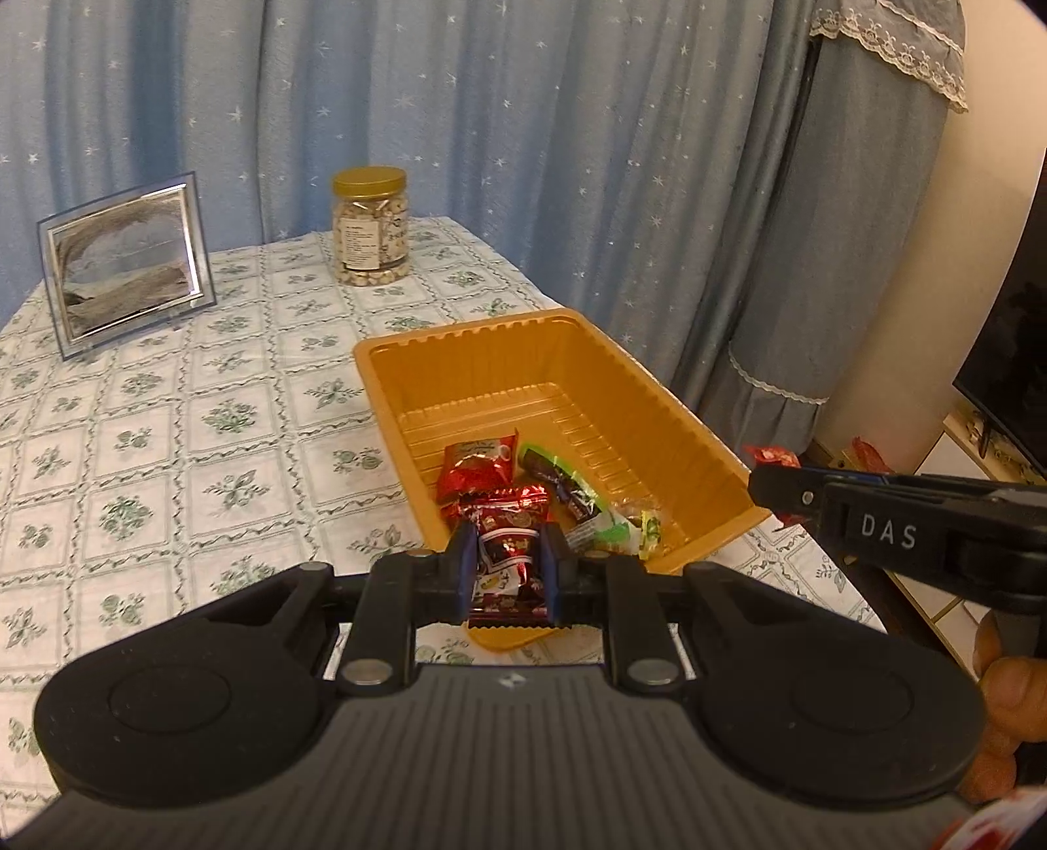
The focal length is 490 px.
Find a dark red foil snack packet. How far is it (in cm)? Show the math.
Location: (478, 464)
Endpoints: (440, 474), (513, 460)
Apparent size = sqrt((513 - 440)^2 + (474 - 460)^2) = 74 px
Real size ≈ 5.2 cm
Depth = focal length * real size / apparent size = 490 * 5.2 / 74 = 34.4 cm
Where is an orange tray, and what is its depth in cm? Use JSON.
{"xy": [547, 376], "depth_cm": 46.4}
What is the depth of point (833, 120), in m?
0.795
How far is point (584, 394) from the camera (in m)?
0.436
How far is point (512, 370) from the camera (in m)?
0.445
